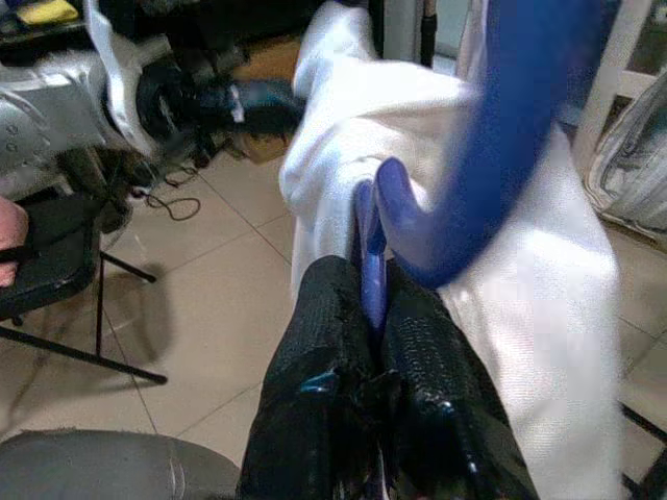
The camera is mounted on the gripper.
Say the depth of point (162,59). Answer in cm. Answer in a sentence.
It's about 25.0 centimeters away.
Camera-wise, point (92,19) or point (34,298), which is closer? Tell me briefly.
Should be point (92,19).
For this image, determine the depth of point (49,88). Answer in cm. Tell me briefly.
About 25.8 centimeters.
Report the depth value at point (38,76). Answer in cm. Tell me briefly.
Somewhere near 26.0 centimeters.
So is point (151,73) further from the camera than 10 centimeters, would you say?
yes
